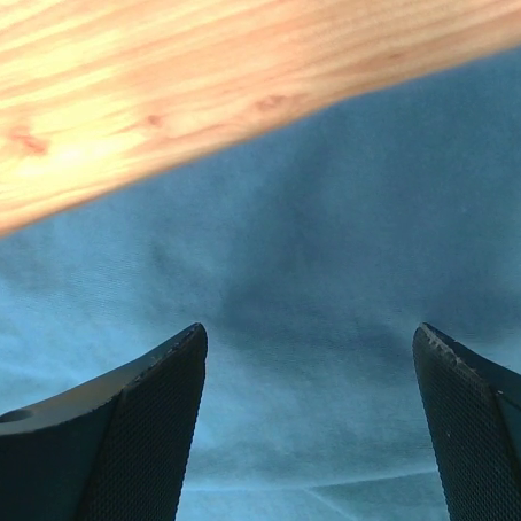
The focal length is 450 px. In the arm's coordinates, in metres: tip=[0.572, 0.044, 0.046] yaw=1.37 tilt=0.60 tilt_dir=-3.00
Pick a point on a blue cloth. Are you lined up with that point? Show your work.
Blue cloth: pixel (481, 200)
Going straight down, the gripper lands at: (322, 313)
Gap right in the picture ~ 0.052 m
Gap up in the picture ~ 0.044 m
Picture right, in the arm's axes = (cos(yaw), sin(yaw)) = (cos(1.37), sin(1.37)) = (0.199, 0.980)
Picture up, in the arm's axes = (-sin(yaw), cos(yaw)) = (-0.980, 0.199)
Move = gap right * picture right + gap up * picture up = 0.052 * (0.199, 0.980) + 0.044 * (-0.980, 0.199) = (-0.033, 0.060) m
Goal = tip + move = (0.572, 0.044) + (-0.033, 0.060) = (0.539, 0.104) m
Distance to move = sqrt((-0.033)**2 + 0.060**2) = 0.068 m
Lined up (within 0.02 m)? 0.068 >= 0.02, so no
